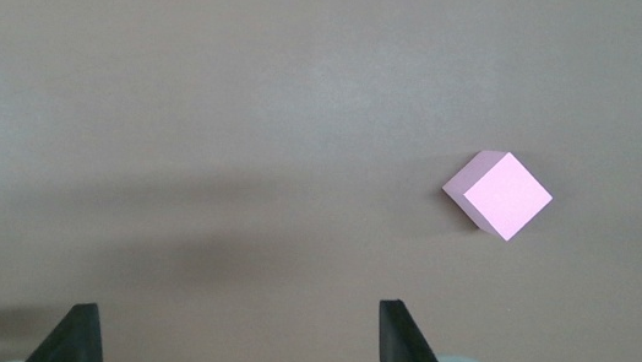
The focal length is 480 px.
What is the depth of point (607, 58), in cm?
49.5
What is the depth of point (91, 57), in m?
0.52
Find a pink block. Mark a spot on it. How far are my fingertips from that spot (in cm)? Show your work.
Where the fingertips would meet: at (241, 307), depth ≈ 16.4 cm
Pink block: at (494, 188), depth ≈ 43.7 cm
Ahead = object depth - fingertip depth = 43.7 - 16.4 = 27.3 cm
Right of the fingertips ≈ 21.6 cm
Down from the fingertips ≈ -1.0 cm
Distance = sqrt(ahead^2 + right^2 + down^2) = sqrt(27.3^2 + 21.6^2 + (-1.0)^2) = 34.8 cm
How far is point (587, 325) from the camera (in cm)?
49.5
